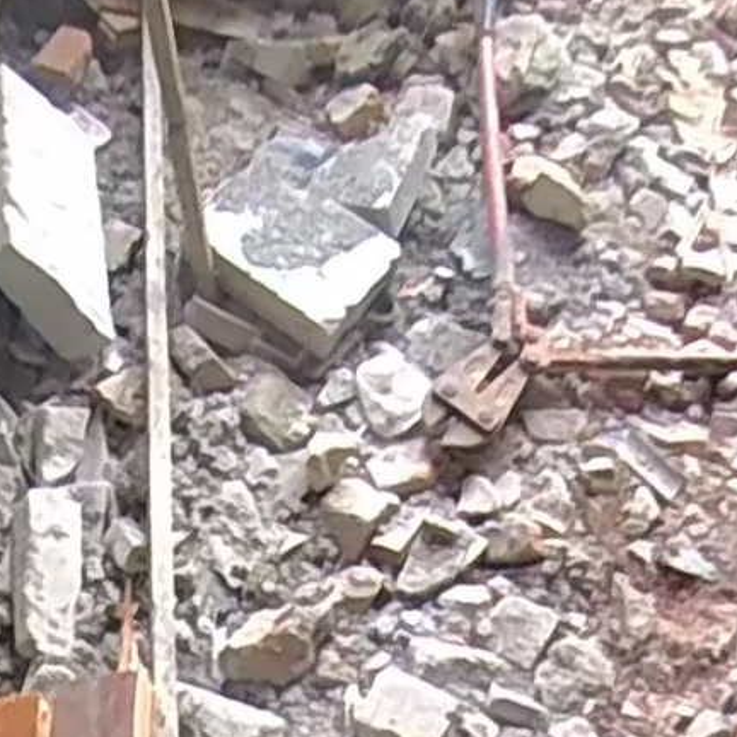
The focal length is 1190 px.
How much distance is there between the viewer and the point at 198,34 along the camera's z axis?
200.4 centimetres

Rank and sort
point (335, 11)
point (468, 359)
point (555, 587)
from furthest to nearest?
point (335, 11), point (468, 359), point (555, 587)

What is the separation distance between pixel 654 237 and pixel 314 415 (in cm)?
61.3

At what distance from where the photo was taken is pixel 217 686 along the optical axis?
137.4cm

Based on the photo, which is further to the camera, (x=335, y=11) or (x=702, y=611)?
(x=335, y=11)

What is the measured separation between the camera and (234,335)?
64.03 inches

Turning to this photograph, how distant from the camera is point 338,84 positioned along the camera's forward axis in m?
1.93

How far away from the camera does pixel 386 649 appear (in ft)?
4.62

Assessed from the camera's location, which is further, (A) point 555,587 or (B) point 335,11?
(B) point 335,11

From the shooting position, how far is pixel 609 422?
160.1 cm

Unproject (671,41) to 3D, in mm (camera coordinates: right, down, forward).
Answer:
(526, -570, 2112)

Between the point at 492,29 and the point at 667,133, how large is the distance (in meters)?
0.33

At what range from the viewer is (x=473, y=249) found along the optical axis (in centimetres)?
174.0

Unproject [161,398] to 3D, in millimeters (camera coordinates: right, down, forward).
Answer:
(-269, 39, 1533)

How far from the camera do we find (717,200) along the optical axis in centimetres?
190.2

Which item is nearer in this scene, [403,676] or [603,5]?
[403,676]

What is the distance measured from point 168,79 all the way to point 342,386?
465 millimetres

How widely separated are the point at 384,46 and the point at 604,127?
15.03 inches

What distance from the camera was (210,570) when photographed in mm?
1428

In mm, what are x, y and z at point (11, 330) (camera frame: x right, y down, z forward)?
(-474, -51, 1553)

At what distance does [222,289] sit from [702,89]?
0.93 meters

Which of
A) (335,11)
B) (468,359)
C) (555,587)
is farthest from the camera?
(335,11)

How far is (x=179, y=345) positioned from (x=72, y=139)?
0.38 m
